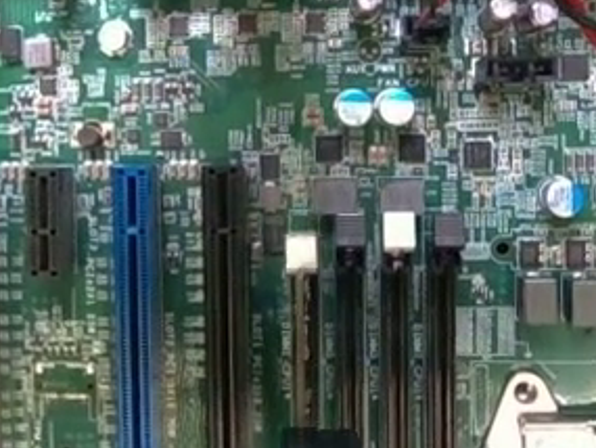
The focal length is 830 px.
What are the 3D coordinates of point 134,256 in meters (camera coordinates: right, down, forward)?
(-0.037, 0.007, 0.187)

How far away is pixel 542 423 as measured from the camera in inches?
7.52

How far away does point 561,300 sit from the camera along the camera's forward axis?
192 mm

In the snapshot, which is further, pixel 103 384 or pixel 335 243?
pixel 103 384

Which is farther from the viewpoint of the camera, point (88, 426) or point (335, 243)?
point (88, 426)

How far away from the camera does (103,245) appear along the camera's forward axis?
19.5 centimetres

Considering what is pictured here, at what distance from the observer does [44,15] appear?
190mm

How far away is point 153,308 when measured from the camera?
19.1cm

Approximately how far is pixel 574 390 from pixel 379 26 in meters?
0.094

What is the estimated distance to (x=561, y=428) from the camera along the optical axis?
193 mm

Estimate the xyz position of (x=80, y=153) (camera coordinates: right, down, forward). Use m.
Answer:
(-0.052, -0.017, 0.193)

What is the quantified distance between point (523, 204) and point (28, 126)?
117 millimetres

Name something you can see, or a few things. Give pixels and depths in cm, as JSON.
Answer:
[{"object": "motherboard", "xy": [218, 114], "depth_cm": 19.1}]

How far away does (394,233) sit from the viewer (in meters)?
0.173

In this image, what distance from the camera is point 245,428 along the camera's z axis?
19.6 centimetres
